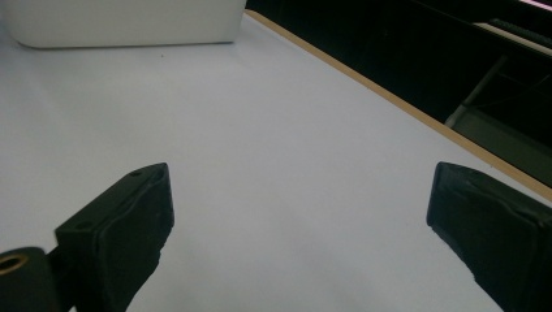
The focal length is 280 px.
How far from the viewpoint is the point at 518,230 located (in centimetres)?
6.2

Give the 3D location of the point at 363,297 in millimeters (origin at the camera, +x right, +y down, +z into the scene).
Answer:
(56, 89, 177)

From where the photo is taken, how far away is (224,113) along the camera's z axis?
0.286m

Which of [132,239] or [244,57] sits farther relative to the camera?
[244,57]

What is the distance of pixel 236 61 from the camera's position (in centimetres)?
38.7

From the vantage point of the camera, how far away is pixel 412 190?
0.277 meters

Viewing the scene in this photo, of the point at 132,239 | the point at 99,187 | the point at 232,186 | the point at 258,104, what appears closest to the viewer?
the point at 132,239

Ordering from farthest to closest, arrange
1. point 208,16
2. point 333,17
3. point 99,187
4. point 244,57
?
point 333,17
point 244,57
point 208,16
point 99,187

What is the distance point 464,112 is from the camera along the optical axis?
1.479 meters

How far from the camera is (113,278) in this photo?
2.39 inches

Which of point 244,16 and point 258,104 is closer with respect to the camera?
point 258,104

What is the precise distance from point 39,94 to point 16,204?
0.382ft

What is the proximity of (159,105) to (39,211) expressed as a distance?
0.437 feet

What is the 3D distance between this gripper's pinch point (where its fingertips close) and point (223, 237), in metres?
0.093

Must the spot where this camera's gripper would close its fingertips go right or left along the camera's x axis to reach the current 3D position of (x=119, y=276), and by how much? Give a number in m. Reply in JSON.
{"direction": "left", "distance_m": 0.044}

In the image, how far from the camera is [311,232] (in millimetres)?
204

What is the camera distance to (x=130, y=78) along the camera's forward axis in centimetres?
28.6

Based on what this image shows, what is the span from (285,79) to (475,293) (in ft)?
0.995

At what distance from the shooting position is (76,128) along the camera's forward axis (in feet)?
0.710

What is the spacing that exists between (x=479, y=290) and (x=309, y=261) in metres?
0.133

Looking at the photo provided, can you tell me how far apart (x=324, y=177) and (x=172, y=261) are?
0.146 metres

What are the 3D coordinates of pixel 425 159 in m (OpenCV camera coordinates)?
(0.175, 0.004, 0.329)

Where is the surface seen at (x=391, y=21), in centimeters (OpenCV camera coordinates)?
(57.0, -66.2, 138.4)

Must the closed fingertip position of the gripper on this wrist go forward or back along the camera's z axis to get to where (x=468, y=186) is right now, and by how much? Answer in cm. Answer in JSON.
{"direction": "back", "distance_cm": 3.6}

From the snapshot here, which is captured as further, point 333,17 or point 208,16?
point 333,17

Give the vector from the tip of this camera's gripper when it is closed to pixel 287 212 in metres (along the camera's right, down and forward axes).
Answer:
(0.000, 0.036, 0.099)

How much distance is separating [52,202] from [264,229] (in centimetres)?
13.1
